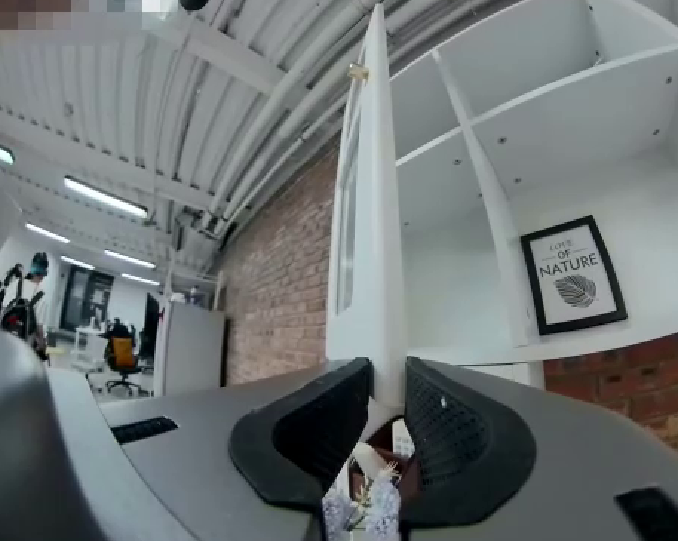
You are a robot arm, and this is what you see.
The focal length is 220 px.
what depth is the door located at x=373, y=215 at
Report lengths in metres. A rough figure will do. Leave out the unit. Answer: 0.13
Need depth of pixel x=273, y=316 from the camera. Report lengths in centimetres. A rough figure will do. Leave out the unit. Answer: 135
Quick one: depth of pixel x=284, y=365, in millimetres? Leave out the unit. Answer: 1138
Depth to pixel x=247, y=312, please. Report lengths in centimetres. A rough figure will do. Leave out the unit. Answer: 178
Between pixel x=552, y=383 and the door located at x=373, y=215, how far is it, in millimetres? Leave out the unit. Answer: 500
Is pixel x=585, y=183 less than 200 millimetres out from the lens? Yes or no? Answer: No.
